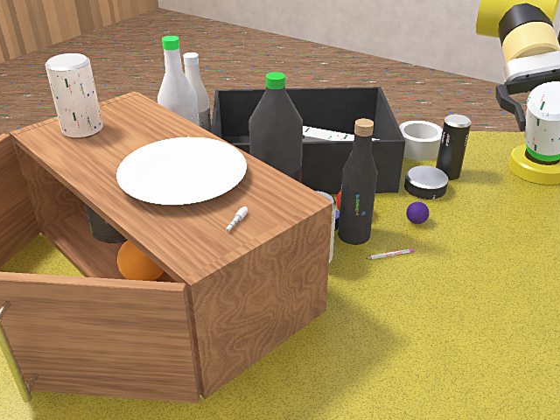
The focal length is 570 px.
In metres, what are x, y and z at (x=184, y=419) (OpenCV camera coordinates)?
(-0.125, 0.274, 0.748)

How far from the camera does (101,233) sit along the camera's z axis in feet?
3.29

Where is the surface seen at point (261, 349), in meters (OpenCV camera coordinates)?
(-0.027, 0.200, 0.819)

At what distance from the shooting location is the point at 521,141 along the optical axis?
1.35 meters

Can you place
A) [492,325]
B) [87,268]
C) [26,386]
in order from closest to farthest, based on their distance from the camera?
1. [26,386]
2. [492,325]
3. [87,268]

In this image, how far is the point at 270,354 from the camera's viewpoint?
835 mm

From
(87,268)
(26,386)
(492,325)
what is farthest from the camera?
(87,268)

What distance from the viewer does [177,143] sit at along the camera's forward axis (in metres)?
0.89

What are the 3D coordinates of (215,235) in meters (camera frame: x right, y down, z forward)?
(-0.082, 0.033, 0.726)

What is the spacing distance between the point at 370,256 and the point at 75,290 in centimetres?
52.2

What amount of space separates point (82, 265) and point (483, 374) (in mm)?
659

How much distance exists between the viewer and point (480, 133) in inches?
54.61

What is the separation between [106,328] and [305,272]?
280 millimetres

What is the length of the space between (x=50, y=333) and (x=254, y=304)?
10.07 inches

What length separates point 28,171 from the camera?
991 mm

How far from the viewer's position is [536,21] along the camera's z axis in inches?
31.85

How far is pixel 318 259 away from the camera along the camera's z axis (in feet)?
2.70

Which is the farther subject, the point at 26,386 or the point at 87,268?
the point at 87,268

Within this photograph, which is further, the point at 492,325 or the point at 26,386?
the point at 492,325

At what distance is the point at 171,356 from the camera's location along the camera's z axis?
71.3 cm

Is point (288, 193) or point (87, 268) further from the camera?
point (87, 268)

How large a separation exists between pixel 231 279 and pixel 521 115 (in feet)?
1.45

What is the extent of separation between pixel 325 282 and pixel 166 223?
26.2 centimetres
